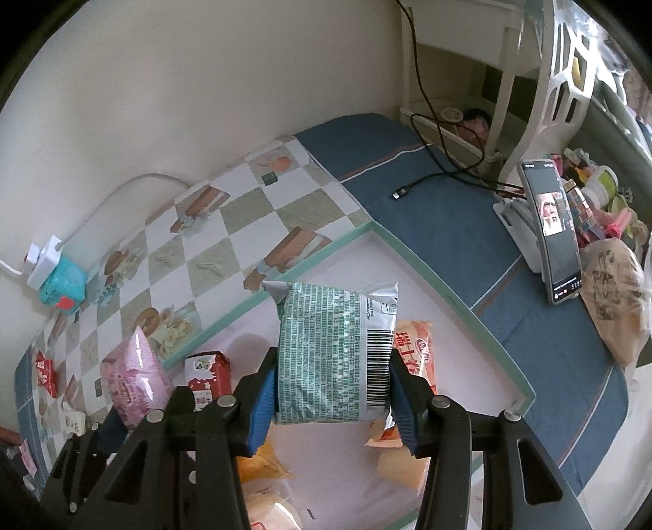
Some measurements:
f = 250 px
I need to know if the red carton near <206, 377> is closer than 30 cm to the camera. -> yes
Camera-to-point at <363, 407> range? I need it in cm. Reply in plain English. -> The camera's distance to the point at <363, 407> comes out to 9.9 cm.
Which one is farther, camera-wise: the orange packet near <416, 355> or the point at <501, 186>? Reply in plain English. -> In this photo, of the orange packet near <416, 355> and the point at <501, 186>, the more distant one is the point at <501, 186>.
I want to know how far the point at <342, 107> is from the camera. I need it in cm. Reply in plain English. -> Along the camera's viewing axis, the point at <342, 107> is 38.4 cm out.
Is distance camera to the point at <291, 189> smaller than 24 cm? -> no
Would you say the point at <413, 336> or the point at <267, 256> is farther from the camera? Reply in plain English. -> Out of the point at <413, 336> and the point at <267, 256>, the one further from the camera is the point at <267, 256>.
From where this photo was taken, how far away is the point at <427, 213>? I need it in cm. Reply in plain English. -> Judging by eye, the point at <427, 213> is 27.5 cm from the camera.
